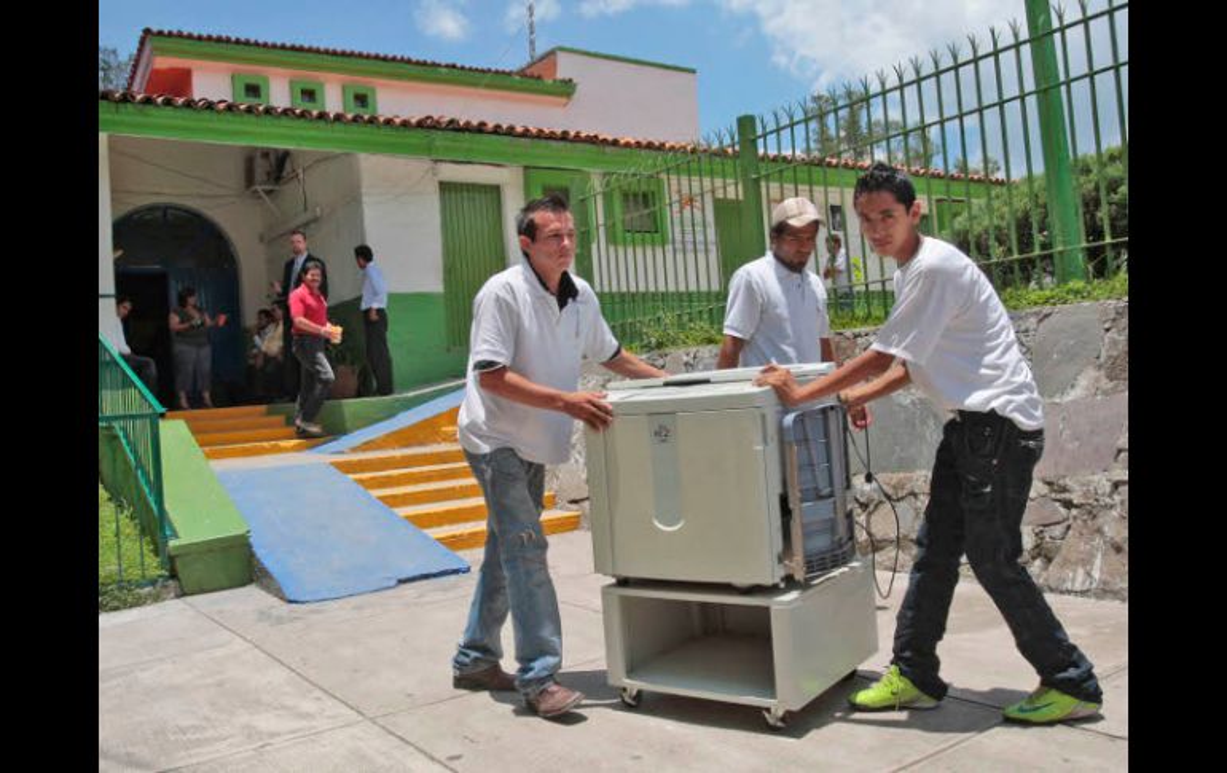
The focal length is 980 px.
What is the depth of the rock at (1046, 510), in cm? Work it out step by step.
Endpoints: (1024, 514), (1068, 514)
True size ≈ 23.0 cm
Apparent size = 1068 − 1024 = 44 px
Depth = focal length × true size ÷ apparent size = 980 × 23.0 ÷ 44 = 512.3 cm
